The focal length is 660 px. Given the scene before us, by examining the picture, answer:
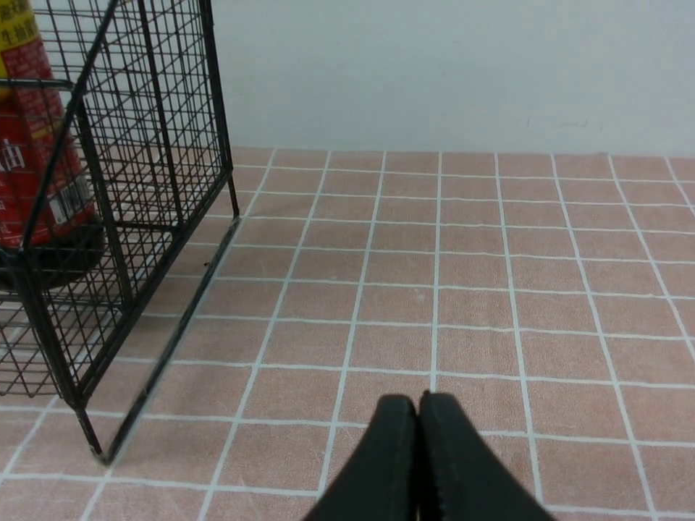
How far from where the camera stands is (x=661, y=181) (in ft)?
1.790

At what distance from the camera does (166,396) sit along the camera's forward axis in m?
0.361

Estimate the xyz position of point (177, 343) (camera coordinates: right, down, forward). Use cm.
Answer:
(-10.0, 4.9, 39.8)

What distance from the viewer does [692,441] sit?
12.24 inches

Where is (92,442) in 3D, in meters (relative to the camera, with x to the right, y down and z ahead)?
(-0.120, 0.086, 0.319)

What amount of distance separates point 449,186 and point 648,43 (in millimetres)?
201

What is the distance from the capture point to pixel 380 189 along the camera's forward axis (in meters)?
0.558

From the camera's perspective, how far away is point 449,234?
1.607 feet

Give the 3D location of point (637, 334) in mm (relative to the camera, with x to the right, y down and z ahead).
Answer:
(173, 44, 380)

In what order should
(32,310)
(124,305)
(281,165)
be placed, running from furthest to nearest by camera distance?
1. (281,165)
2. (124,305)
3. (32,310)

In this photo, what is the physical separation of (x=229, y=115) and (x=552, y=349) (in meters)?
0.388

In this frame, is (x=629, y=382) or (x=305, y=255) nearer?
(x=629, y=382)

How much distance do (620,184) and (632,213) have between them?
5.1 centimetres

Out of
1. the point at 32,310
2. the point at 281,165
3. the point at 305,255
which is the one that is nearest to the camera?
the point at 32,310

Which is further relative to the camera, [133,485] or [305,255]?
[305,255]

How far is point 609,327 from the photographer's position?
1.270 feet

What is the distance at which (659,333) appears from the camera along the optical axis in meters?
0.379

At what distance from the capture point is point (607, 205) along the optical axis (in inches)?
20.27

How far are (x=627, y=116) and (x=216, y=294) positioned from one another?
38.8 centimetres

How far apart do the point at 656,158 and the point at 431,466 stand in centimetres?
57.8

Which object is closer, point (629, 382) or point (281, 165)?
point (629, 382)

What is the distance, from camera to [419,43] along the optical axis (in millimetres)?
561
